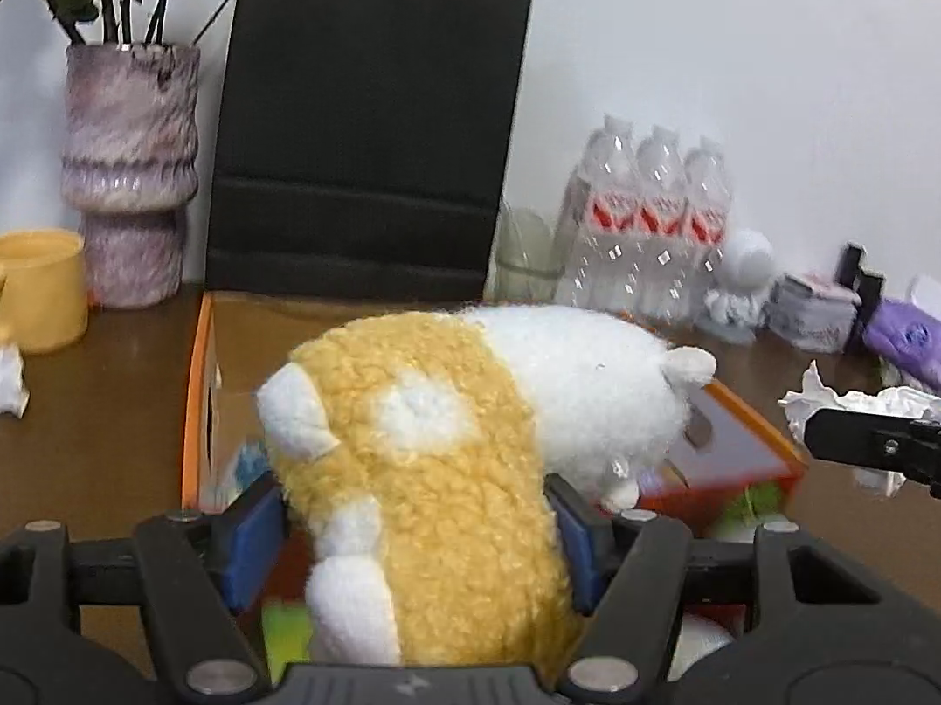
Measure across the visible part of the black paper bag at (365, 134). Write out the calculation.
Physical span ~ 25.0 cm
Edge pixels: (219, 112), (508, 157)
Apparent span = sqrt((508 - 219)**2 + (157 - 112)**2) = 292 px
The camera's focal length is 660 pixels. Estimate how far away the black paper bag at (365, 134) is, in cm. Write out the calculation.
Depth = focal length * physical span / apparent span = 660 * 25.0 / 292 = 56.5 cm
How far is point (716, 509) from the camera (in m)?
0.31
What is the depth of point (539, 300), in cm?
67.6
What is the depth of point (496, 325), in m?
0.15
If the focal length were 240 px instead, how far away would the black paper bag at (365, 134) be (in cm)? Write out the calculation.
Depth = focal length * physical span / apparent span = 240 * 25.0 / 292 = 20.5 cm
